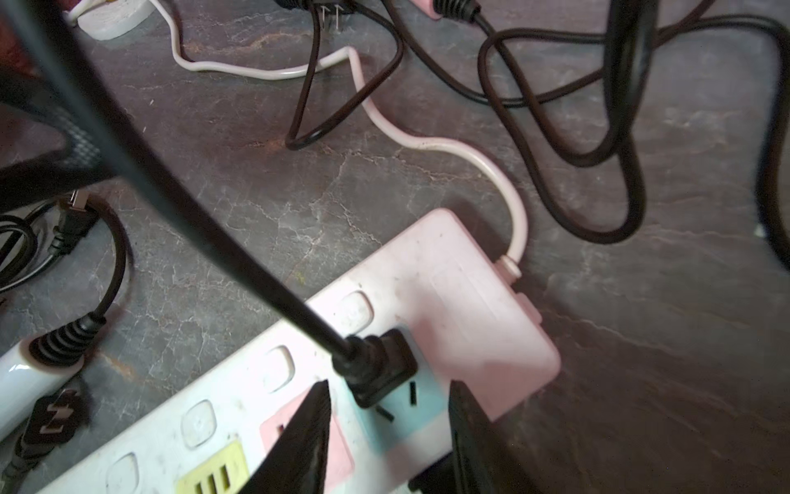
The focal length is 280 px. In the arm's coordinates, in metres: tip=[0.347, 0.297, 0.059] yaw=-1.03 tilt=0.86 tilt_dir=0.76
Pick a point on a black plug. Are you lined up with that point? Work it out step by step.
Black plug: at (376, 367)
Where the gripper would land if lowered straight down: (400, 395)
Error right in the picture ≈ -0.002 m
Error up in the picture ≈ 0.010 m
Picture right, in the arm's axes = (cos(yaw), sin(yaw)) = (cos(-1.03), sin(-1.03)) = (0.515, -0.857)
Picture up, in the arm's axes = (-sin(yaw), cos(yaw)) = (0.857, 0.515)
Move = error right · picture right + error up · picture up = -0.002 · (0.515, -0.857) + 0.010 · (0.857, 0.515) = (0.008, 0.007) m
Goal = tip + move = (0.347, 0.297) + (0.008, 0.007) = (0.355, 0.304) m
Length of the move = √(0.008² + 0.007²) = 0.011 m
Lined up (within 0.02 m)? 0.011 < 0.02, so yes
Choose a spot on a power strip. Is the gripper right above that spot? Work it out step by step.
Power strip: at (461, 273)
Where the gripper would land if lowered straight down: (400, 395)
Error right in the picture ≈ 0.026 m
Error up in the picture ≈ 0.044 m
Picture right, in the arm's axes = (cos(yaw), sin(yaw)) = (cos(-1.03), sin(-1.03)) = (0.515, -0.857)
Picture up, in the arm's axes = (-sin(yaw), cos(yaw)) = (0.857, 0.515)
Move = error right · picture right + error up · picture up = 0.026 · (0.515, -0.857) + 0.044 · (0.857, 0.515) = (0.051, 0.000) m
Goal = tip + move = (0.347, 0.297) + (0.051, 0.000) = (0.398, 0.297) m
Length of the move = √(0.051² + 0.000²) = 0.051 m
Lined up (within 0.02 m)? 0.051 ≥ 0.02, so no
